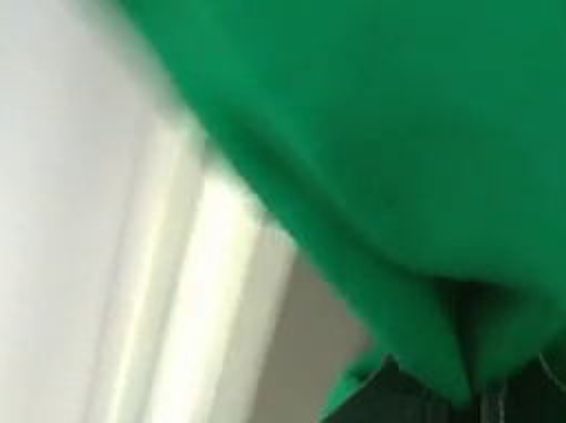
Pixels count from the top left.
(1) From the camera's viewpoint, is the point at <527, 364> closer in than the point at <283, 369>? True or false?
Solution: true
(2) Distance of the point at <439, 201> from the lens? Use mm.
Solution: 110
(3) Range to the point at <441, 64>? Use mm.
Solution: 110
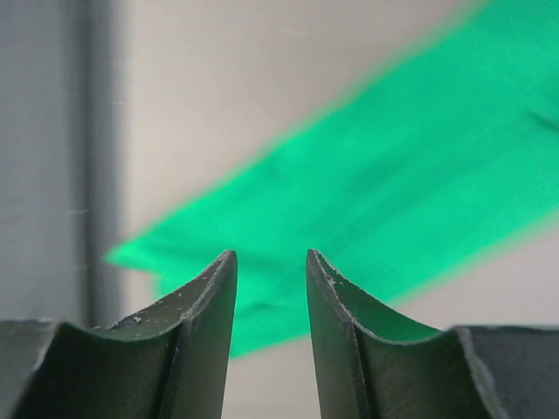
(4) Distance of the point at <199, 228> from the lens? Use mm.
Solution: 304
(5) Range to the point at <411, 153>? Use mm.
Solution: 291
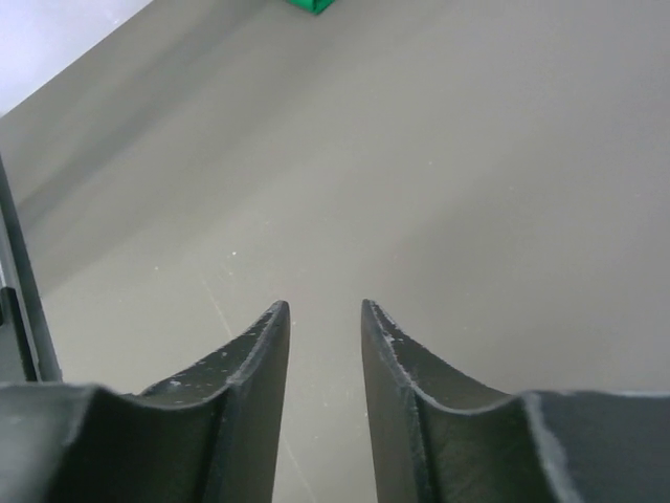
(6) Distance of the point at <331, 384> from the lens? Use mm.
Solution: 347
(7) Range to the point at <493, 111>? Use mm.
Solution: 389
